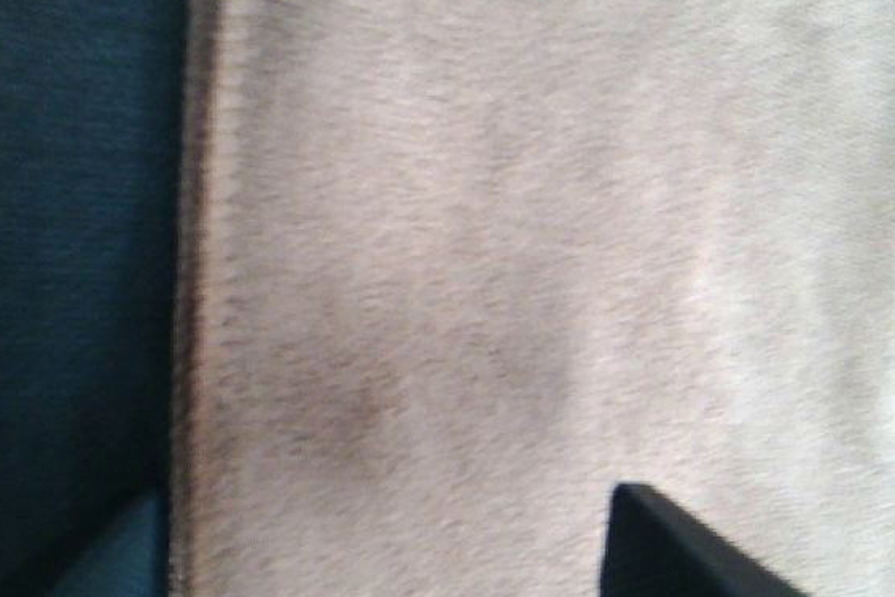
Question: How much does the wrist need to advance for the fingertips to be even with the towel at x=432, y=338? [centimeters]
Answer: 1.9

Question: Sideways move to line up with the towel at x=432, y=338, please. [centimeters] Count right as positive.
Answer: +0.9

